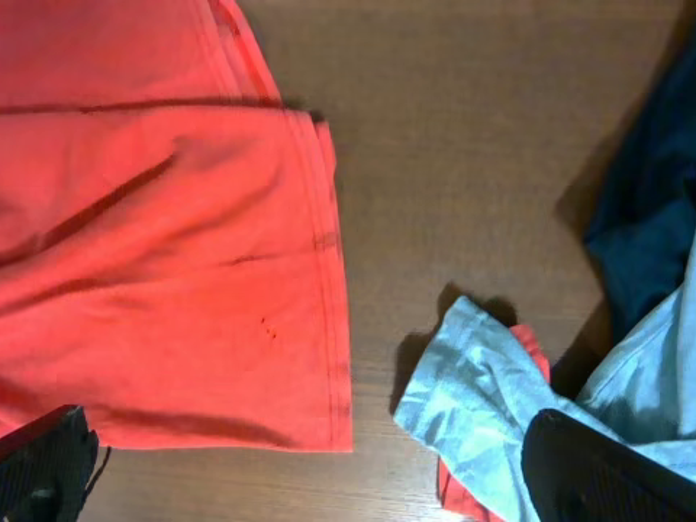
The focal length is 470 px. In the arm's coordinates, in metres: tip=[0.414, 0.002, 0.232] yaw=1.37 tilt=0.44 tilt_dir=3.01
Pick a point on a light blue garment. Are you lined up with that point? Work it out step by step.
Light blue garment: pixel (677, 398)
Where the gripper would land: (320, 311)
Error right in the picture ~ 0.224 m
Error up in the picture ~ -0.047 m
Picture right, in the arm's axes = (cos(yaw), sin(yaw)) = (cos(1.37), sin(1.37)) = (0.199, 0.980)
Picture up, in the arm's axes = (-sin(yaw), cos(yaw)) = (-0.980, 0.199)
Move = error right * picture right + error up * picture up = 0.224 * (0.199, 0.980) + (-0.047) * (-0.980, 0.199) = (0.091, 0.210) m
Goal = tip + move = (0.414, 0.002) + (0.091, 0.210) = (0.505, 0.212) m
Length of the move = sqrt(0.091**2 + 0.210**2) = 0.229 m
Lined up (within 0.02 m)? 0.229 >= 0.02, so no
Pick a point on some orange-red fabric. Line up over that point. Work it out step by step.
Orange-red fabric: pixel (94, 208)
Where the gripper would land: (320, 311)
Error right in the picture ~ -0.166 m
Error up in the picture ~ 0.074 m
Picture right, in the arm's axes = (cos(yaw), sin(yaw)) = (cos(1.37), sin(1.37)) = (0.199, 0.980)
Picture up, in the arm's axes = (-sin(yaw), cos(yaw)) = (-0.980, 0.199)
Move = error right * picture right + error up * picture up = -0.166 * (0.199, 0.980) + 0.074 * (-0.980, 0.199) = (-0.106, -0.148) m
Goal = tip + move = (0.414, 0.002) + (-0.106, -0.148) = (0.308, -0.146) m
Length of the move = sqrt((-0.106)**2 + (-0.148)**2) = 0.182 m
Already lined up (within 0.02 m)? 0.182 >= 0.02, so no
